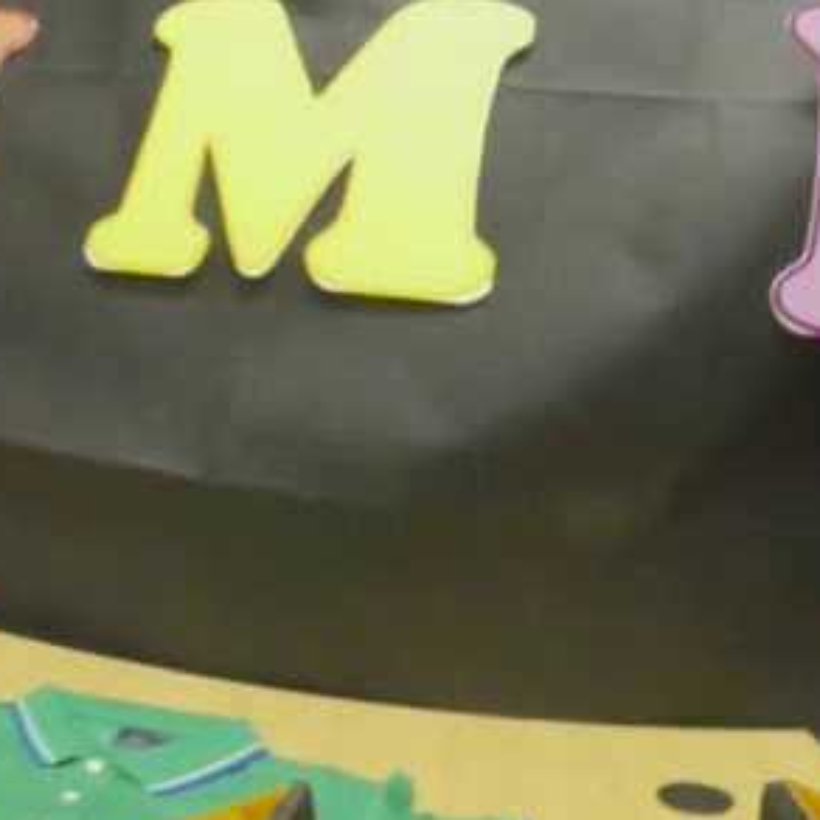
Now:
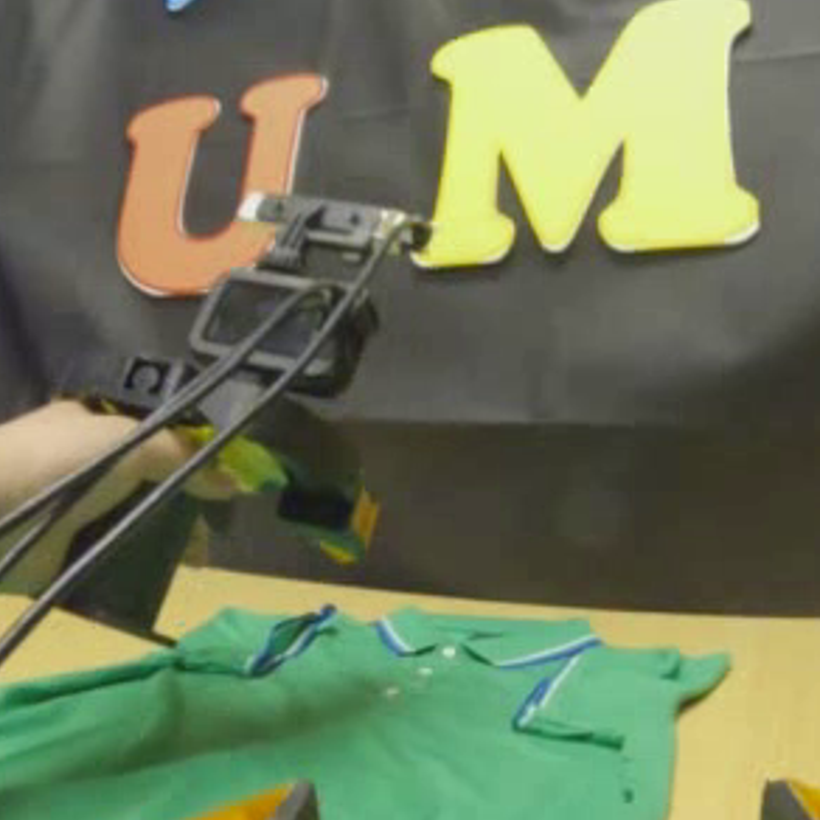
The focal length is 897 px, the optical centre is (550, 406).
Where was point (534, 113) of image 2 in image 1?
[259, 105]
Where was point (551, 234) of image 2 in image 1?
[249, 254]
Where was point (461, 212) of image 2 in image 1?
[151, 209]
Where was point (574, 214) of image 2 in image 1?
[279, 235]
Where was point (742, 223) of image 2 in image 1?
[472, 280]
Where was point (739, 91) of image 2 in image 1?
[500, 121]
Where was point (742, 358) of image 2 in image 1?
[446, 438]
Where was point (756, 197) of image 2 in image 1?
[493, 253]
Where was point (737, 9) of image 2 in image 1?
[520, 25]
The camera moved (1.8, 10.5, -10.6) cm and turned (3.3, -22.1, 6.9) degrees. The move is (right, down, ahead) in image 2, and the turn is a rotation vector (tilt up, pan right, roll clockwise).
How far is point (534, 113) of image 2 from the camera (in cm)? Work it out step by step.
Match in image 1: (259, 105)
Lens distortion: too large to triangulate
Estimated depth ≈ 86.8 cm
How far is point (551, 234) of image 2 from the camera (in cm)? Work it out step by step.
Match in image 1: (249, 254)
Lens distortion: too large to triangulate
Estimated depth ≈ 83.7 cm
